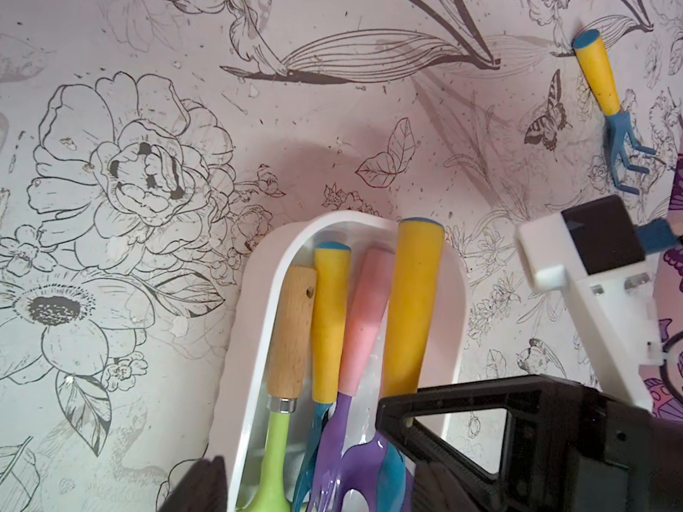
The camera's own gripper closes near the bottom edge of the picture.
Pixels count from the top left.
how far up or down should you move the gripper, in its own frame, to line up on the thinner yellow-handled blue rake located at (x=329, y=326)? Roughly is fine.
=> 9 cm down
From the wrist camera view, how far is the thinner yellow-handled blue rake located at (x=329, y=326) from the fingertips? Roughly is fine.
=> ~19 cm
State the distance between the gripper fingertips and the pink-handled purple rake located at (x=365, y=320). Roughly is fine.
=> ~20 cm
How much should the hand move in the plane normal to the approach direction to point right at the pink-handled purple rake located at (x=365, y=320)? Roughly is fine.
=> 3 cm right, 9 cm down
